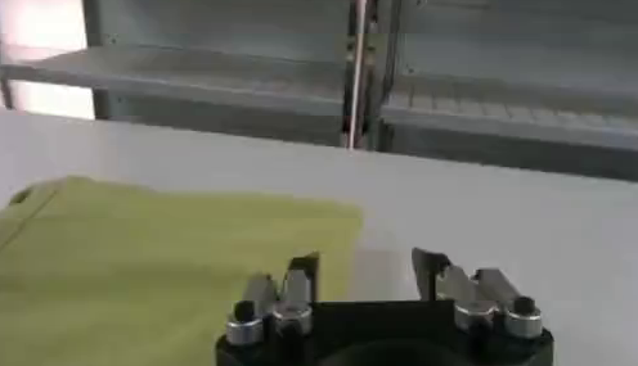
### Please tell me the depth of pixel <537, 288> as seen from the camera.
29.5 cm or so.

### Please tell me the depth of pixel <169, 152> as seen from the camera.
49.2 cm or so.

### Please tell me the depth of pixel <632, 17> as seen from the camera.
106.4 cm or so.

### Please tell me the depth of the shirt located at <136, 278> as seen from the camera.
28.4 cm or so.

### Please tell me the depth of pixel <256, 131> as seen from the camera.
142.2 cm or so.

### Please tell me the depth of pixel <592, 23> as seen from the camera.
109.5 cm or so.

